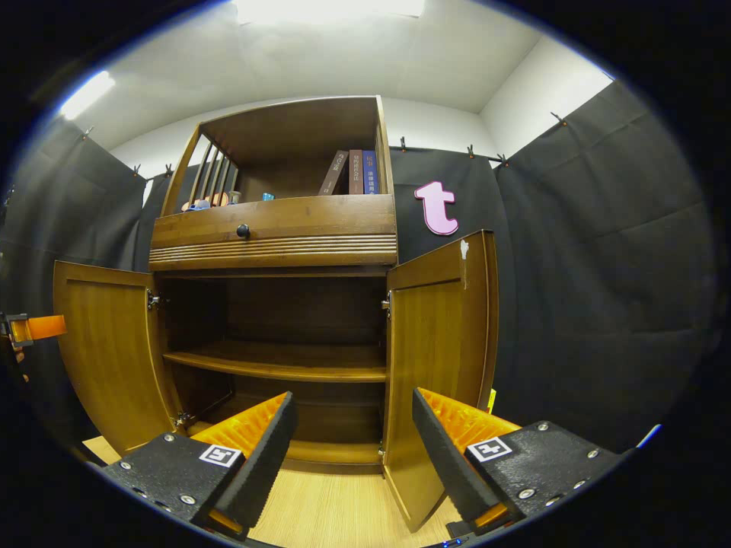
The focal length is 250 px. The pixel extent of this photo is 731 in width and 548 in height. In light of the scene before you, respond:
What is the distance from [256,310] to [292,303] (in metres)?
0.128

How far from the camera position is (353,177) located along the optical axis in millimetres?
644

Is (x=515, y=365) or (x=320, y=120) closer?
(x=320, y=120)

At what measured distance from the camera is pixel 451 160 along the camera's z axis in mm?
1087

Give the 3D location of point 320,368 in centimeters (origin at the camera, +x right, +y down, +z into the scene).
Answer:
(-8.7, 21.5, 44.8)

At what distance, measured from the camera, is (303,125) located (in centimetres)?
61.0

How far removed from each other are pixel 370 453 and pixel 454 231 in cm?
95.9

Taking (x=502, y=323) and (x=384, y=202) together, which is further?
(x=502, y=323)

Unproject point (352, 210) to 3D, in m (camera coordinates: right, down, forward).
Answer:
(-0.021, -0.119, 0.389)

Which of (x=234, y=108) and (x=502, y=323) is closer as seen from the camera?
(x=502, y=323)

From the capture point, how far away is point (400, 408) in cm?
29.8

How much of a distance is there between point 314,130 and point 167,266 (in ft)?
2.034

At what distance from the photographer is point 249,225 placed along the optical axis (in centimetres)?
35.9

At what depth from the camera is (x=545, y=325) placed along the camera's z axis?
762 mm

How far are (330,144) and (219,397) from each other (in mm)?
1040

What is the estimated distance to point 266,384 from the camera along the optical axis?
0.727m

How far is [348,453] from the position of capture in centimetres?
45.0

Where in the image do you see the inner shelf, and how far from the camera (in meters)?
(279, 361), 0.486 meters
